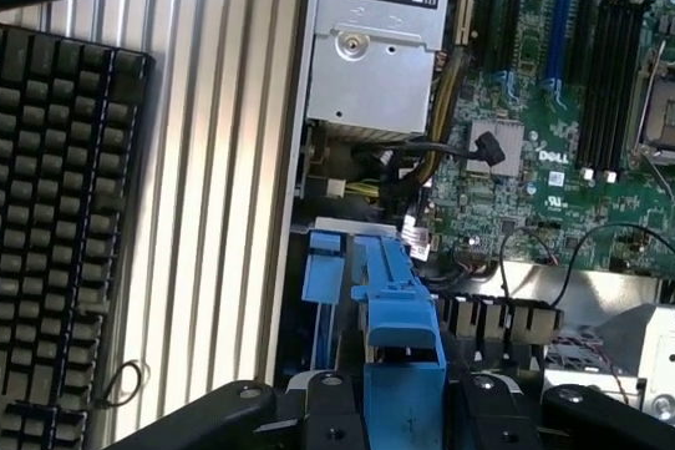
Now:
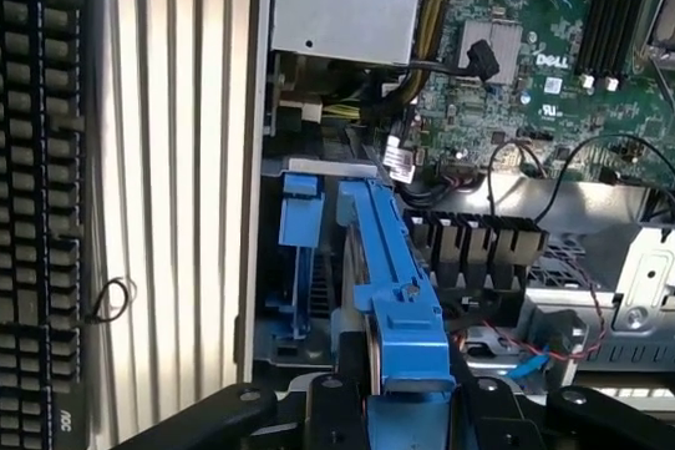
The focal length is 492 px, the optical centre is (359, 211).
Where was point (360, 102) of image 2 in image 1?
[379, 183]
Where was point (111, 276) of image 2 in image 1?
[127, 358]
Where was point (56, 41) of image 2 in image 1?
[114, 130]
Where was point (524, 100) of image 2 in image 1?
[531, 191]
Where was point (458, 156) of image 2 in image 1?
[471, 243]
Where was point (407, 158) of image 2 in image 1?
[423, 235]
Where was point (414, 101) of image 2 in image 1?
[428, 184]
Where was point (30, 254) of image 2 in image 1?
[54, 328]
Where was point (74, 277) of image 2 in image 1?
[92, 354]
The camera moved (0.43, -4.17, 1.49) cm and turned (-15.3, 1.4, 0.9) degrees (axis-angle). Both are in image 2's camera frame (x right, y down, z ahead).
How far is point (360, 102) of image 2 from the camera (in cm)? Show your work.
In image 1: (379, 183)
Lens distortion: small
Corrected for the turn = (379, 183) rotated by (15.3, -1.4, -0.9) degrees = (366, 46)
Parallax in y = 46 − 102 = -56 px
Pixels from centre = 46 − 211 = -165 px
Depth = (focal length × move down − pixels from centre × move ahead) ÷ parallax = (492 × (-4.17) − (-165) × 1.49) ÷ (-56) = (-2051.64 − (-245.85)) ÷ (-56) = -1805.79 ÷ (-56) = 32.2 cm
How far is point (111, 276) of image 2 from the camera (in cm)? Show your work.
In image 1: (127, 358)
Lens distortion: small
Corrected for the turn = (127, 358) rotated by (15.3, -1.4, -0.9) degrees = (124, 227)
Parallax in y = 227 − 276 = -49 px
Pixels from centre = 227 − 211 = 16 px
Depth = (focal length × move down − pixels from centre × move ahead) ÷ parallax = (492 × (-4.17) − 16 × 1.49) ÷ (-49) = (-2051.64 − 23.84) ÷ (-49) = -2075.48 ÷ (-49) = 42.4 cm
